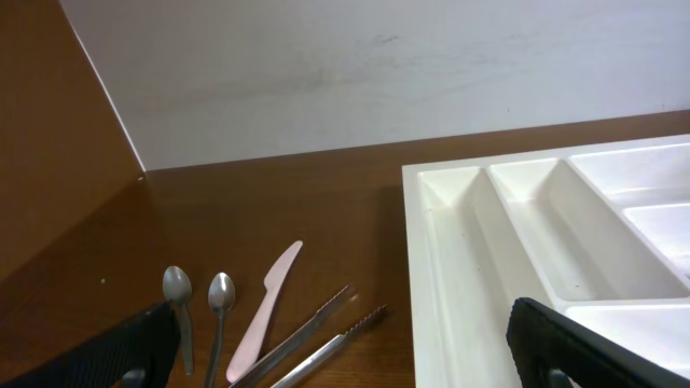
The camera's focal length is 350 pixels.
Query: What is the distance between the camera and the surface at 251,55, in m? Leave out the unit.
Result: 0.586
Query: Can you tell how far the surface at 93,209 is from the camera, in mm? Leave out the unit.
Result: 601
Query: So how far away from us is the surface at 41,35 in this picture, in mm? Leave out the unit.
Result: 548
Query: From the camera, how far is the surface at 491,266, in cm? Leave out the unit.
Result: 32.9
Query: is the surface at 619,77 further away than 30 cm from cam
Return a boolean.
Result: true
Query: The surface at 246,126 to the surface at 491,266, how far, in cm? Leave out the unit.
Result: 49.4
